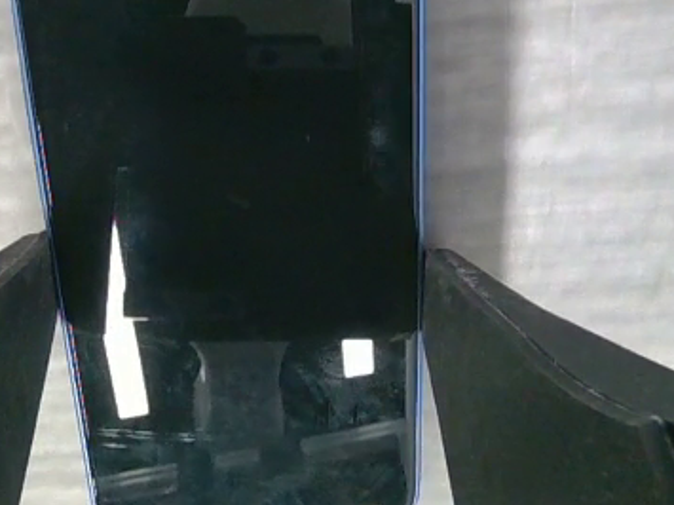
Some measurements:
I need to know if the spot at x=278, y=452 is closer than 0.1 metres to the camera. Nope.
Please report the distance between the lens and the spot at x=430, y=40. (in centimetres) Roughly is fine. Approx. 14 centimetres.
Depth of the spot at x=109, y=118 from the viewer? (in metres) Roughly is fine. Approx. 0.13 metres.
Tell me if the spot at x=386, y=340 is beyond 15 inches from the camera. Nope.
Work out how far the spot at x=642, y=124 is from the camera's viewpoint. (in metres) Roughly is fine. Approx. 0.14 metres.
